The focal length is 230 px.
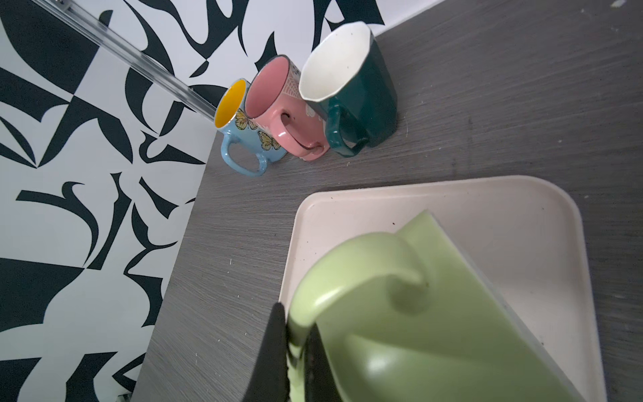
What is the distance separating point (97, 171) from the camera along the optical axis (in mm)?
518

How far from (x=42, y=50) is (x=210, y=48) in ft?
1.070

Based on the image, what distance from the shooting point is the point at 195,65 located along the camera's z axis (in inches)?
22.19

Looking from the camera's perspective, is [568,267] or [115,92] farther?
[115,92]

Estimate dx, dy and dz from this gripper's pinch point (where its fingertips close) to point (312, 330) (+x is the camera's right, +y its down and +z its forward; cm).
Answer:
(0.3, -0.5, -0.9)

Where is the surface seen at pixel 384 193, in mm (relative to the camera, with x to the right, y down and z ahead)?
(89, -11, 260)

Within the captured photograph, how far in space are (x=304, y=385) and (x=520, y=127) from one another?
0.266 meters

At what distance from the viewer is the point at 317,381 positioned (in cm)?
6.2

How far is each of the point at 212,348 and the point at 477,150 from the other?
45.1 centimetres

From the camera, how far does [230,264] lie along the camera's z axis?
41.7 centimetres

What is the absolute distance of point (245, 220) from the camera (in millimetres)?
430

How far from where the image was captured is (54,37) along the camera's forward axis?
471 millimetres

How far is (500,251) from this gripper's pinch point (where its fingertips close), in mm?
183

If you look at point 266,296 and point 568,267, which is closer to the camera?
point 568,267

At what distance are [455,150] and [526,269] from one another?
117mm

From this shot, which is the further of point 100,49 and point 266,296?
point 100,49

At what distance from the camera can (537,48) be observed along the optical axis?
0.216 m

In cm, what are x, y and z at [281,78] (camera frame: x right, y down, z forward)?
(-3.5, -15.8, 30.4)

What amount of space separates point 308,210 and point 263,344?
264 mm

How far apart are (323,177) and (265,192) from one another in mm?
130

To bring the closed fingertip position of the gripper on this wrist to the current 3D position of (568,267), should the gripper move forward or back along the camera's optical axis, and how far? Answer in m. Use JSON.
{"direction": "forward", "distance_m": 0.063}

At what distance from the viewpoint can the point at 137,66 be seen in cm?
56.9

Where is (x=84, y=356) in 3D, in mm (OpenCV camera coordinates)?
(-487, 314, 492)

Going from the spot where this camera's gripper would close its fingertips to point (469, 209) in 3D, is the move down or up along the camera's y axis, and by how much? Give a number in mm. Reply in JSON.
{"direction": "up", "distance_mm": 45}

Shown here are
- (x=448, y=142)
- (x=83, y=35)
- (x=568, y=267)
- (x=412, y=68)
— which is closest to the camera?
(x=568, y=267)

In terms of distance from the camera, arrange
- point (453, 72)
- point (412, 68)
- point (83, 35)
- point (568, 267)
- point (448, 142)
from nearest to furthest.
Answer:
point (568, 267) → point (448, 142) → point (453, 72) → point (412, 68) → point (83, 35)

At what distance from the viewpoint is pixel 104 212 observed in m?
0.526
